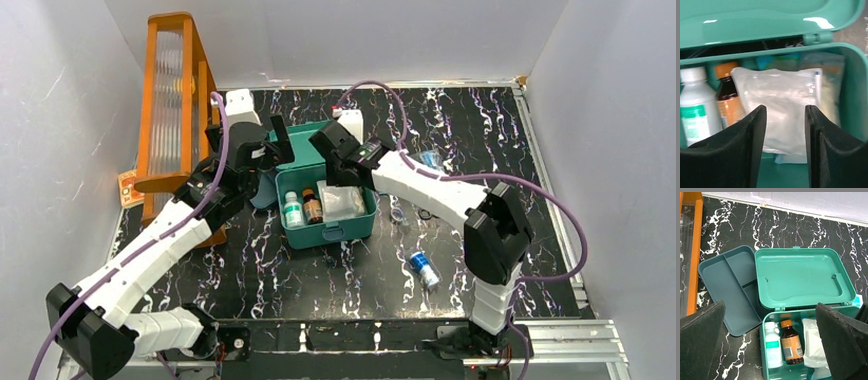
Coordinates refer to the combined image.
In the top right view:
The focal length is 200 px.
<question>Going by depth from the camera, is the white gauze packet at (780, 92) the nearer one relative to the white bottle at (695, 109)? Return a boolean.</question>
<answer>true</answer>
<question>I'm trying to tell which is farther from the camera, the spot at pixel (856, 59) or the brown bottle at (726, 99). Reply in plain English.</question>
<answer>Seen from the camera, of the spot at pixel (856, 59) and the brown bottle at (726, 99) the further one is the brown bottle at (726, 99).</answer>
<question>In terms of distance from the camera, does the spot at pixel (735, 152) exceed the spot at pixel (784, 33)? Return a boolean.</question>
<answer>false</answer>
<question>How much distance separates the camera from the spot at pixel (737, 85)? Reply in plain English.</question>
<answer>Measured from the camera, the spot at pixel (737, 85) is 203 mm away.</answer>
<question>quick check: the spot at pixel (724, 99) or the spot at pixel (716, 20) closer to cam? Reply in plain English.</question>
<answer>For the spot at pixel (724, 99) versus the spot at pixel (716, 20), closer to the camera is the spot at pixel (716, 20).</answer>
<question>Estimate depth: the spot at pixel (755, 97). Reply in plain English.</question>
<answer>The z-distance from the camera to the spot at pixel (755, 97) is 211 mm.</answer>
